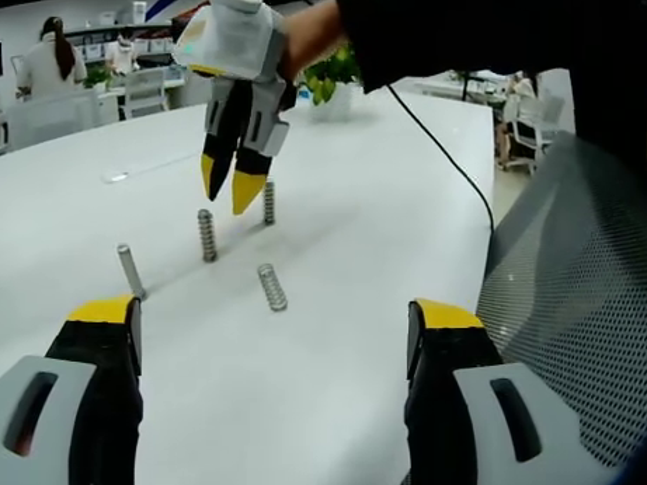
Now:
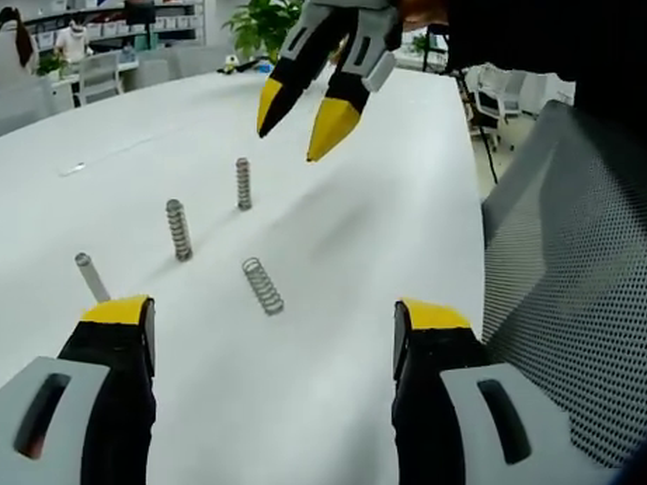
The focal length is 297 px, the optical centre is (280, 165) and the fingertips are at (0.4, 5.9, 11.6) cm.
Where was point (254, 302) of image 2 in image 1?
[263, 301]
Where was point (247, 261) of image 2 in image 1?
[262, 266]
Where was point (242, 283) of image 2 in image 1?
[255, 285]
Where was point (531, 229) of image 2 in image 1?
[535, 251]
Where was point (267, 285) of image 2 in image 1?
[276, 287]
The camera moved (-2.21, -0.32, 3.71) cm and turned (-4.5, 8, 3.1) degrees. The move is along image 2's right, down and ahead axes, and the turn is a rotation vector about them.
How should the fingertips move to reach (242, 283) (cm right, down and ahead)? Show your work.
In image 1: (255, 285)
Lens distortion: too large to triangulate
Depth by eye ≈ 22.7 cm
Right of the camera ≈ -3.2 cm
Down from the camera ≈ 9.7 cm
From the fingertips = (right, down, depth) - fingertips = (-3.2, 9.7, 22.7) - (0.4, 5.9, 11.6) = (-3.6, 3.8, 11.1) cm
Would the fingertips close on that exact spot? no
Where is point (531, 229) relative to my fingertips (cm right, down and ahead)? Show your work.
In image 1: (535, 251)
Lens distortion: large, but it has little effect on this depth
Without the rotation = (535, 251) rotated by (4.5, -8, -3.1) degrees = (470, 208)
Disparity in x = 470 - 531 = -61 px
Pixels from centre = 470 - 280 = 190 px
Depth = (focal length * move right - pixels from centre * move ahead) / disparity = (297 * (-2.21) - 190 * 3.71) / (-61) = (-656.37 - 704.9) / (-61) = -1361.27 / (-61) = 22.3 cm
Right of the camera ≈ 26.2 cm
Down from the camera ≈ 6.7 cm
From the fingertips = (right, down, depth) - fingertips = (26.2, 6.7, 22.3) - (0.4, 5.9, 11.6) = (25.8, 0.8, 10.7) cm
Would the fingertips close on that exact spot? no
